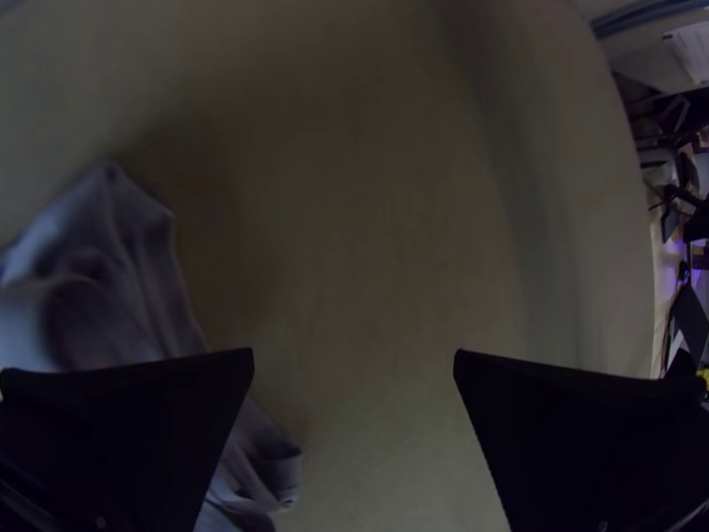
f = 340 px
front-most of the spot at (550, 184), the spot at (601, 105): The spot at (550, 184)
distance the spot at (120, 141) to the spot at (261, 203): 9.5cm
lens-to-spot at (617, 97) distance: 38.7cm
the spot at (120, 141) z distance from camera: 15.1cm
the spot at (617, 97) / the spot at (454, 99) distance: 41.9cm
